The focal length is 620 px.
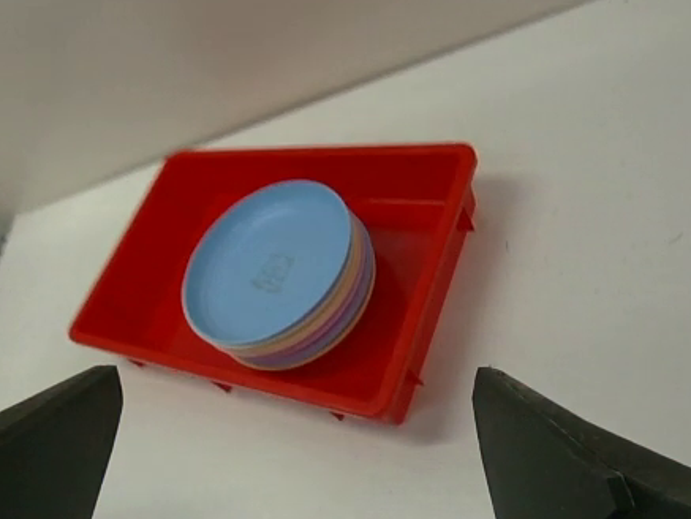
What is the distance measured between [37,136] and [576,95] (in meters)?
0.779

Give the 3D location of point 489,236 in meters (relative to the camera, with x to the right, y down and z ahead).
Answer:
(0.147, -0.023, 0.647)

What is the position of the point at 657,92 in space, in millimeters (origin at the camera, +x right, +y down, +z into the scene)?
(319, -170, 660)

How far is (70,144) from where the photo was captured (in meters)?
0.974

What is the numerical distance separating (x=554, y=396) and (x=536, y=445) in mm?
453

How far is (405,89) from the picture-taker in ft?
2.734

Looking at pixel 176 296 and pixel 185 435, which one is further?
pixel 176 296

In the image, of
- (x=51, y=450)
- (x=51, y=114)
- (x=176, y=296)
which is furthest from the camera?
(x=51, y=114)

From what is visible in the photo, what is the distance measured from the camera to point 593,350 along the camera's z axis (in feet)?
1.759

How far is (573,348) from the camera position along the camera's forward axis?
1.786ft

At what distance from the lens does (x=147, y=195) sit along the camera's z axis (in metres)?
0.818

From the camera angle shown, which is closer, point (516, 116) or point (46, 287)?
point (516, 116)

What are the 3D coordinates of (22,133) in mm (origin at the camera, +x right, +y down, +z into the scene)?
(-502, -196, 953)

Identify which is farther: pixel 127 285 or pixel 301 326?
pixel 127 285

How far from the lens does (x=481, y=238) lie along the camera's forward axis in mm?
650

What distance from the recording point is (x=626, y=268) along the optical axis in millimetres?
565

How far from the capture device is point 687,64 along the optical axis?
0.665 meters

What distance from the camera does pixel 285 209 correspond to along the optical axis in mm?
693

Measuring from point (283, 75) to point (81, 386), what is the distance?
807 mm

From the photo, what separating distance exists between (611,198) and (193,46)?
559 millimetres

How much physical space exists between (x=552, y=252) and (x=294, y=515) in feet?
1.143

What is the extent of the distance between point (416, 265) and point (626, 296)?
20.4 centimetres

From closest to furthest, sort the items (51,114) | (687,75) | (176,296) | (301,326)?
(301,326) → (687,75) → (176,296) → (51,114)
